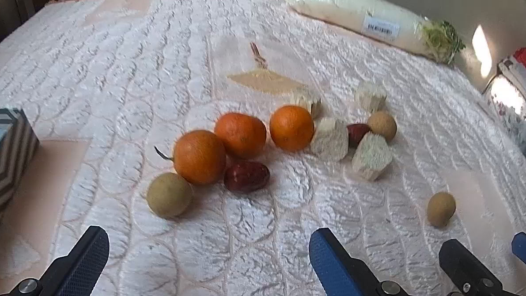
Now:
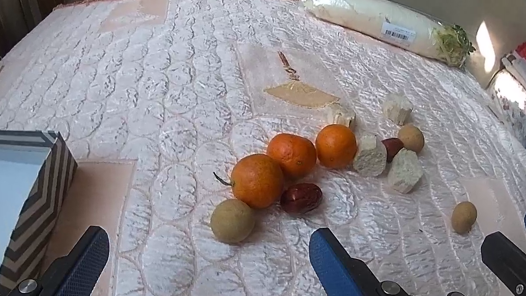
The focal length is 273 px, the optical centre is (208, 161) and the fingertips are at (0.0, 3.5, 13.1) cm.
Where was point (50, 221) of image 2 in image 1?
[6, 190]
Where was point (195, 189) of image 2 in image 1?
[141, 165]
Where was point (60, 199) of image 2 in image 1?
[19, 172]
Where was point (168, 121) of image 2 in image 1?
[128, 103]
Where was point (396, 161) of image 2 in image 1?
[361, 146]
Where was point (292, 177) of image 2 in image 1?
[238, 155]
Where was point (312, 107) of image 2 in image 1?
[276, 93]
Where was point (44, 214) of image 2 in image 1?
[1, 182]
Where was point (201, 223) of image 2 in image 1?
[141, 197]
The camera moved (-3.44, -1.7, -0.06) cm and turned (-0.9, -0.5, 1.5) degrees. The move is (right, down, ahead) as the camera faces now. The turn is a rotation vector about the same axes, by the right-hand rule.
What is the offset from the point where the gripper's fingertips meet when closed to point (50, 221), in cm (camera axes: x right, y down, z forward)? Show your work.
In image 1: (6, 190)
Lens distortion: too large to triangulate
Depth ≈ 15.0 cm
Right of the camera ≈ -10.1 cm
Down from the camera ≈ 3.8 cm
Offset = (right, down, depth) - fingertips = (-10.1, 3.8, 15.0) - (0.0, 3.5, 13.1) = (-10.1, 0.3, 1.9) cm
Is that point where the fingertips would close? no
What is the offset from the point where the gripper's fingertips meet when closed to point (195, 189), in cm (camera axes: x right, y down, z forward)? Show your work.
In image 1: (141, 165)
Lens distortion: small
Without the rotation = (141, 165) rotated by (0.9, 0.5, -1.5) degrees = (144, 162)
Shift in x = 144 - 195 = -51 px
Pixels from centre = 144 - 208 = -64 px
Depth = (focal length * move right - pixels from centre * move ahead) / shift = (273 * (-3.44) - (-64) * (-0.06)) / (-51) = (-939.12 - 3.84) / (-51) = -942.96 / (-51) = 18.5 cm
Right of the camera = (x - centre x) * depth / focal length = (195 - 208) * 18.5 / 273 = -0.9 cm
Down from the camera = (y - centre y) * depth / focal length = (189 - 161) * 18.5 / 273 = 1.9 cm
Offset = (right, down, depth) - fingertips = (-0.9, 1.9, 18.5) - (0.0, 3.5, 13.1) = (-0.9, -1.6, 5.4) cm
Is that point where the fingertips would close? no
